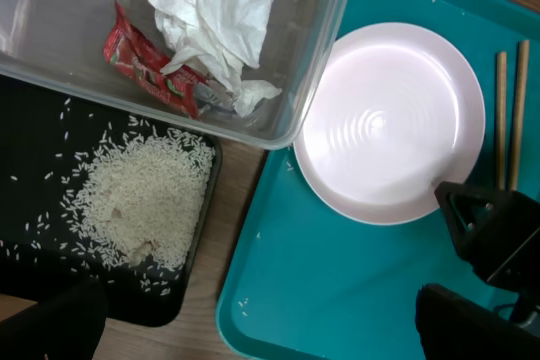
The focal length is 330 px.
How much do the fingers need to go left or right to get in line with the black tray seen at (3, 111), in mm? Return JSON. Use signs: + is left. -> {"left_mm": 239}
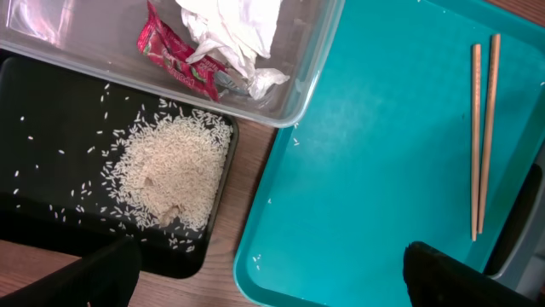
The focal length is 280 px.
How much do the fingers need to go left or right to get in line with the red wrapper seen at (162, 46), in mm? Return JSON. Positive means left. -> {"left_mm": 103}
